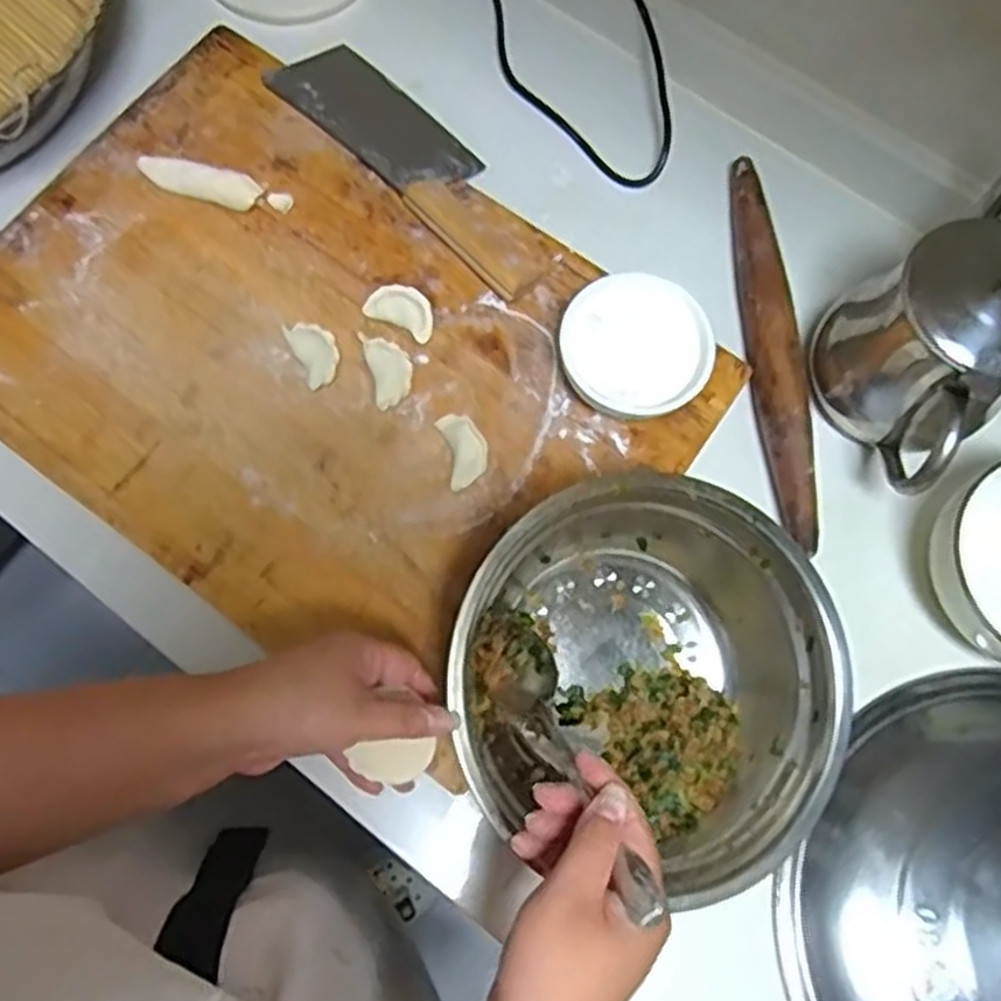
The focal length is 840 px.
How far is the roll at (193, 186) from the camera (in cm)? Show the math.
Endpoints: (136, 161), (262, 196)
Actual size ~ 9.5 cm
Apparent size = sqrt((262 - 136)**2 + (196 - 161)**2) = 131 px
Depth = focal length * actual size / apparent size = 840 * 9.5 / 131 = 60.9 cm
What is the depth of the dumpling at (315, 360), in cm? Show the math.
Endpoints: (297, 322), (328, 385)
Actual size ~ 4.8 cm
Apparent size = sqrt((328 - 297)**2 + (385 - 322)**2) = 70 px
Depth = focal length * actual size / apparent size = 840 * 4.8 / 70 = 57.6 cm
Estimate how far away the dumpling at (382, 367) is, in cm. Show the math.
Endpoints: (367, 335), (384, 411)
Actual size ~ 5.3 cm
Apparent size = sqrt((384 - 367)**2 + (411 - 335)**2) = 78 px
Depth = focal length * actual size / apparent size = 840 * 5.3 / 78 = 57.1 cm
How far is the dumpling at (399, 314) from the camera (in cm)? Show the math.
Endpoints: (367, 297), (433, 330)
Actual size ~ 5.2 cm
Apparent size = sqrt((433 - 367)**2 + (330 - 297)**2) = 74 px
Depth = focal length * actual size / apparent size = 840 * 5.2 / 74 = 59.0 cm
